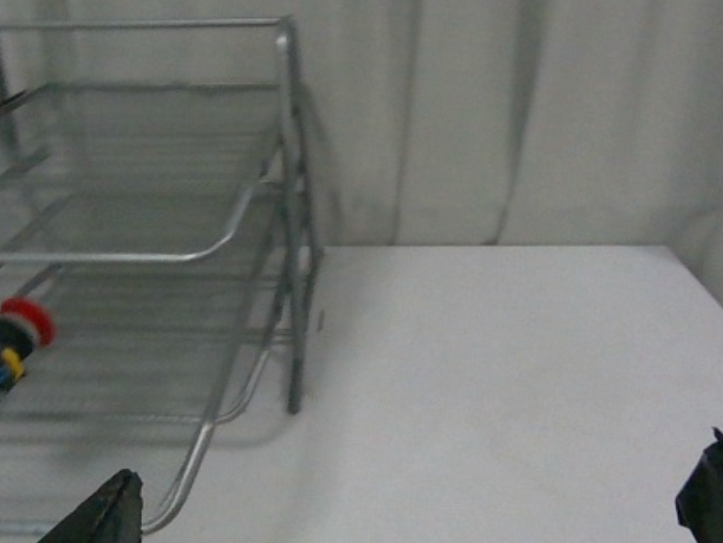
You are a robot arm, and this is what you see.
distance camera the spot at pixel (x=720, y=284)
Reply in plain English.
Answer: About 28.3 inches from the camera.
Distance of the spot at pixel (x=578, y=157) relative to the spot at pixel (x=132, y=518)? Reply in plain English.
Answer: About 26.3 inches, straight-line.
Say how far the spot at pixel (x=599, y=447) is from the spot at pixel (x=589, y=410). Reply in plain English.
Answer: Approximately 1.6 inches.
